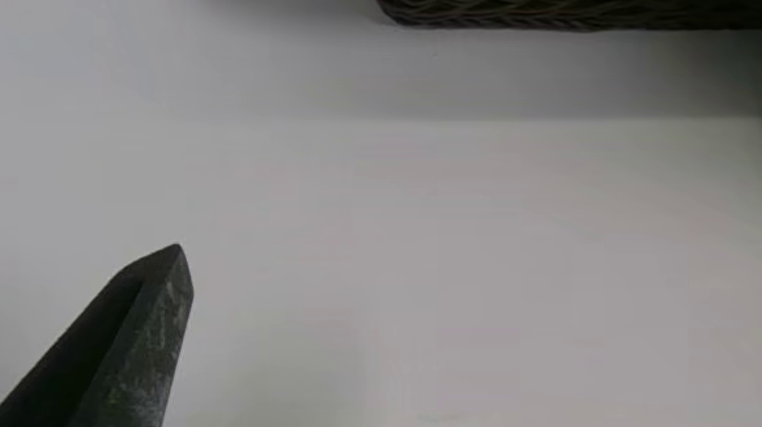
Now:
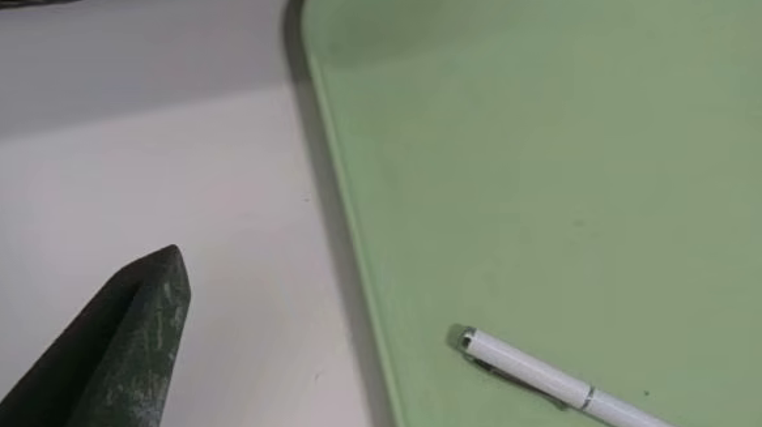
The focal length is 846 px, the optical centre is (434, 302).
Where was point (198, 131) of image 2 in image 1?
[682, 139]
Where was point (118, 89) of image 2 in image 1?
[619, 98]
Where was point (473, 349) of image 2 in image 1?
out of view
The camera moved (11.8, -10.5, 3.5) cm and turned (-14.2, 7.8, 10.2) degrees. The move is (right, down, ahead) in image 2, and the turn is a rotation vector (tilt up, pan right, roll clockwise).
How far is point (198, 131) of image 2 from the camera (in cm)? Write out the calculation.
Match in image 1: (682, 139)
Lens distortion: small
With the camera's turn undone = (682, 139) rotated by (14.2, -7.8, -10.2) degrees = (524, -120)
Shift in x = 524 - 198 = 326 px
Pixels from centre = 524 - 434 = 90 px
Depth = (focal length * move right - pixels from centre * move ahead) / shift = (846 * 11.8 - 90 * 3.5) / 326 = (9982.8 - 315) / 326 = 9667.8 / 326 = 29.7 cm
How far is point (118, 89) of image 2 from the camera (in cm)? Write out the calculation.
Match in image 1: (619, 98)
Lens distortion: small
With the camera's turn undone = (619, 98) rotated by (14.2, -7.8, -10.2) degrees = (452, -159)
Shift in x = 452 - 118 = 334 px
Pixels from centre = 452 - 434 = 18 px
Depth = (focal length * move right - pixels from centre * move ahead) / shift = (846 * 11.8 - 18 * 3.5) / 334 = (9982.8 - 63) / 334 = 9919.8 / 334 = 29.7 cm
